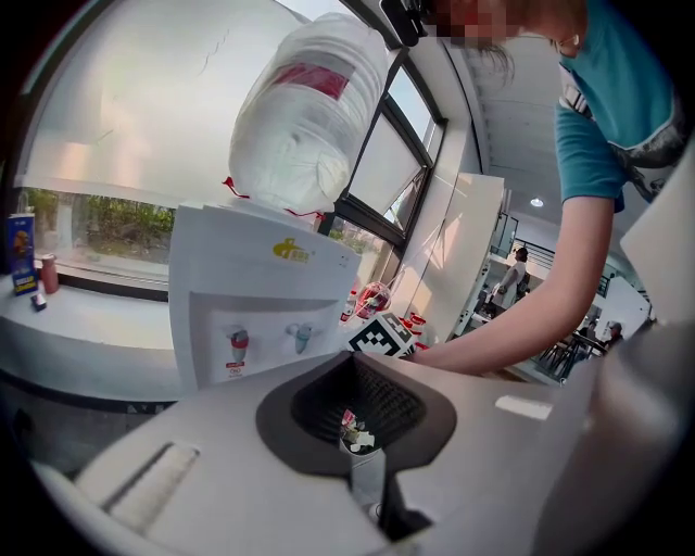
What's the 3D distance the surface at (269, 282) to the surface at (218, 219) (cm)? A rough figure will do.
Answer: 10
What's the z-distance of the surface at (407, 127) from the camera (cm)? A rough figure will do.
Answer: 97
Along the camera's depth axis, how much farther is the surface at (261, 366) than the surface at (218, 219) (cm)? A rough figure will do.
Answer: 14
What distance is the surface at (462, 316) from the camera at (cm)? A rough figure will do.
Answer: 118
